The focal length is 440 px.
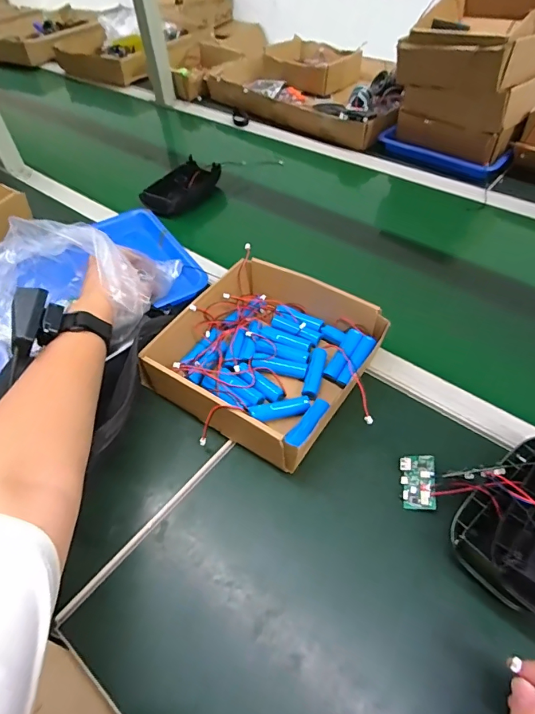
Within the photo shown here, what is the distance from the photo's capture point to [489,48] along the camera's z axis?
68.7 cm

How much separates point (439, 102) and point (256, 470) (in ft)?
2.394

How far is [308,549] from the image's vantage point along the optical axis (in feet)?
1.314

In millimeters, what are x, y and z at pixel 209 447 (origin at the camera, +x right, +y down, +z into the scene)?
(-64, 100, 483)

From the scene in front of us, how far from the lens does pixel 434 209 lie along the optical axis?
0.953 metres

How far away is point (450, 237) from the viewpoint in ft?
3.216

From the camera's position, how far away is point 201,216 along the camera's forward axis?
0.824 meters

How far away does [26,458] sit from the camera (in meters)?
0.321

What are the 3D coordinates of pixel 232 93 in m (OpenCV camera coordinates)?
(-0.086, -0.652, 1.081)

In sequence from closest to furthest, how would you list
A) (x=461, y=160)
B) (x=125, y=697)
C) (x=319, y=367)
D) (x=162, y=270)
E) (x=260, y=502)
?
(x=125, y=697) < (x=260, y=502) < (x=319, y=367) < (x=162, y=270) < (x=461, y=160)

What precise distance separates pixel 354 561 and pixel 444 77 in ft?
2.593

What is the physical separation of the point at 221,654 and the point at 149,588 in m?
0.084

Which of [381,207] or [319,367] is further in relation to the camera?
[381,207]

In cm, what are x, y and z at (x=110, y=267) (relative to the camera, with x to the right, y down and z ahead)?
(-18.1, -10.3, 50.2)

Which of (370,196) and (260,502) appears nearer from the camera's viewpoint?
(260,502)

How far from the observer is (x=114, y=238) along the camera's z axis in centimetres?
71.9

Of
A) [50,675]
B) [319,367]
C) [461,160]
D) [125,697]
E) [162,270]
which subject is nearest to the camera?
[125,697]

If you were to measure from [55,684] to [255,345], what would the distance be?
3.013ft

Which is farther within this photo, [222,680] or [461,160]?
[461,160]

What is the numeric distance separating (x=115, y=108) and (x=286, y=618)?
4.879 feet

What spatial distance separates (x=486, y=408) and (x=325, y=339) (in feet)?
0.641

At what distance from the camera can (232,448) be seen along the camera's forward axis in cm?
47.7

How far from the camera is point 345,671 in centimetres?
34.4
